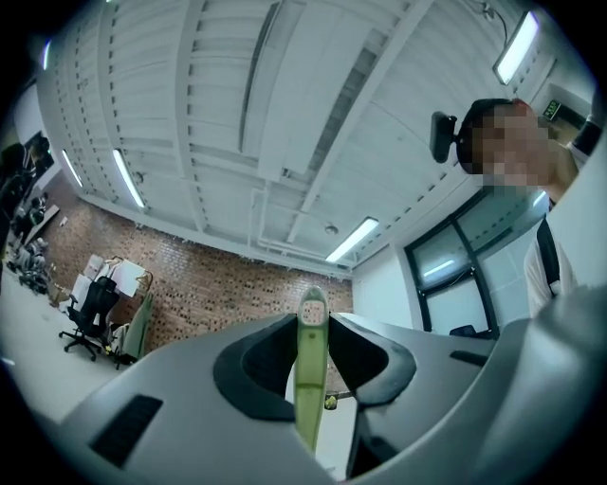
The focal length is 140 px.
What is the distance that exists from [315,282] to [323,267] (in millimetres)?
384

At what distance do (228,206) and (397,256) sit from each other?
2.936m

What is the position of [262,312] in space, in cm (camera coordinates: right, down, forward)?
(-77.4, 116.1, 221.6)

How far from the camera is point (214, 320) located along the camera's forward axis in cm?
186.3

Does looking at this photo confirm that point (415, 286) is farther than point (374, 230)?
No

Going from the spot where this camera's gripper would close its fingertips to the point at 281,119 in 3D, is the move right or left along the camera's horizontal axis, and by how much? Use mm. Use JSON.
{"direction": "left", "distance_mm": 229}

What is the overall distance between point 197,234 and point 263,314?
202.0 centimetres

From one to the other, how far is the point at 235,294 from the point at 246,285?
0.763 ft

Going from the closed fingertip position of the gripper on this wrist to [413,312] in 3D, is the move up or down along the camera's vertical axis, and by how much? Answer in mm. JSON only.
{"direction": "down", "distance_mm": 911}

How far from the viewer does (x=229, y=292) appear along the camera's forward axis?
2.183 metres

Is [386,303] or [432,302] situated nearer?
[432,302]

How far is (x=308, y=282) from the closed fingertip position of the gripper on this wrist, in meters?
2.822

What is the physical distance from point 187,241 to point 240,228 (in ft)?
3.669

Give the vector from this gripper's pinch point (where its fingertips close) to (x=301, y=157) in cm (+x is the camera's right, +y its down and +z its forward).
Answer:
(-7.6, -85.0, 111.0)

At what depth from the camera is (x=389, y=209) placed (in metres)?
2.023

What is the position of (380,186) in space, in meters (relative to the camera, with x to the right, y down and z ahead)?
(0.964, -0.763, 1.728)

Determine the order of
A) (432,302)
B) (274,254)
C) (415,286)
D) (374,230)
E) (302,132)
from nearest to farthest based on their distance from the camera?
(302,132), (432,302), (415,286), (374,230), (274,254)

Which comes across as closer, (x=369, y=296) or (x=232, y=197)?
(x=232, y=197)

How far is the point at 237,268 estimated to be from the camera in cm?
246.2

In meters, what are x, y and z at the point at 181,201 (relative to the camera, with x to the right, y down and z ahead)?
(-2.302, -0.764, 2.060)

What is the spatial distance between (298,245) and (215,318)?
1947 mm

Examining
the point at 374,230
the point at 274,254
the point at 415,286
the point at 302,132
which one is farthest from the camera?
the point at 274,254

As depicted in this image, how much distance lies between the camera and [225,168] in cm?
163.8

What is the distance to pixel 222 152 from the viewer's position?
1.455 m

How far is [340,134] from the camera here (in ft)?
3.757

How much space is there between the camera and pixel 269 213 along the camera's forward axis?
2.271 metres

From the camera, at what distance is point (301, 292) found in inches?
104.74
